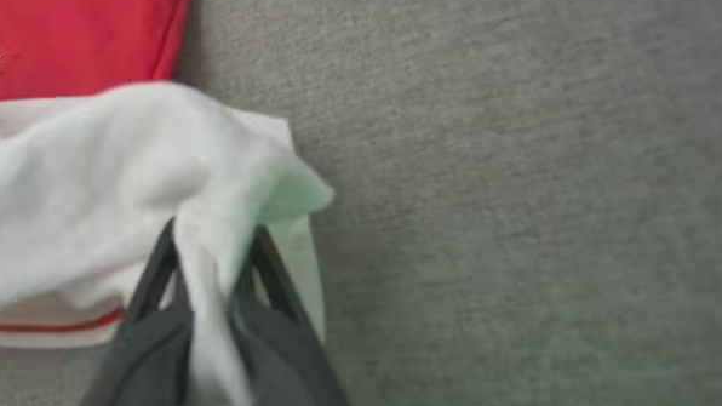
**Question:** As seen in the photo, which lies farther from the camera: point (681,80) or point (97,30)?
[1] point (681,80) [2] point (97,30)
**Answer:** [2] point (97,30)

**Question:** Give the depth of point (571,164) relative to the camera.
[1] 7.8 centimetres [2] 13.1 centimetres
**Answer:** [2] 13.1 centimetres

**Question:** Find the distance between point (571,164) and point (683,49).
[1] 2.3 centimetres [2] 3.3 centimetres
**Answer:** [2] 3.3 centimetres

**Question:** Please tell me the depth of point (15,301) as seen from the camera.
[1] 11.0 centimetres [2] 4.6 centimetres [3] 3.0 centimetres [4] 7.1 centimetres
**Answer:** [1] 11.0 centimetres

